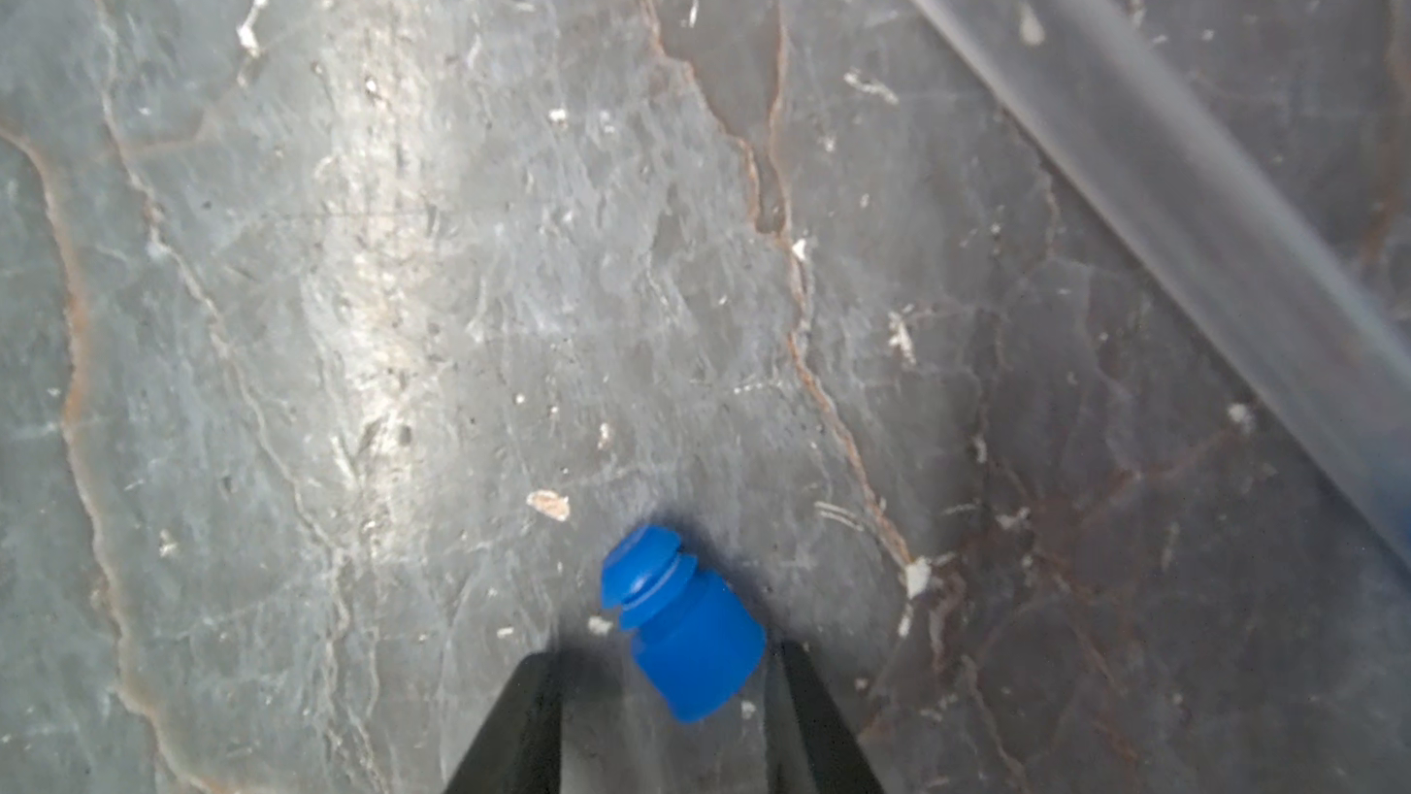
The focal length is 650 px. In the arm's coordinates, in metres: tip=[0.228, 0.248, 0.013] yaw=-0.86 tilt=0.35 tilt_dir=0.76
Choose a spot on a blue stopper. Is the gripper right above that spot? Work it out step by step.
Blue stopper: at (697, 645)
Where the gripper would land: (657, 705)
Offset right in the image: about 0.006 m
Offset up in the image: about 0.011 m
Image right, in the arm's axes = (cos(yaw), sin(yaw)) = (cos(-0.86), sin(-0.86)) = (0.652, -0.758)
Image up, in the arm's axes = (-sin(yaw), cos(yaw)) = (0.758, 0.652)
Move = offset right * image right + offset up * image up = 0.006 * (0.652, -0.758) + 0.011 * (0.758, 0.652) = (0.012, 0.003) m
Goal = tip + move = (0.228, 0.248) + (0.012, 0.003) = (0.240, 0.251) m
Length of the move = sqrt(0.012^2 + 0.003^2) = 0.012 m
Lined up (within 0.02 m)? 0.012 < 0.02, so yes
